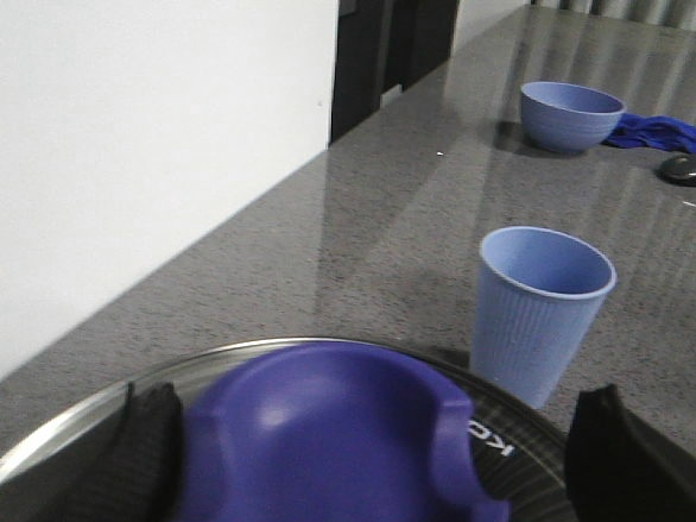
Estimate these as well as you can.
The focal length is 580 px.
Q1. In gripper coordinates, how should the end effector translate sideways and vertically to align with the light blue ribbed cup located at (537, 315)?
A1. 9.6 centimetres right, 8.0 centimetres down

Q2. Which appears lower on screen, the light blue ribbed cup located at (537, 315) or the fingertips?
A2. the fingertips

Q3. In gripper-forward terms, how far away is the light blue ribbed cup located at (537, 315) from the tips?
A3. 21.6 centimetres

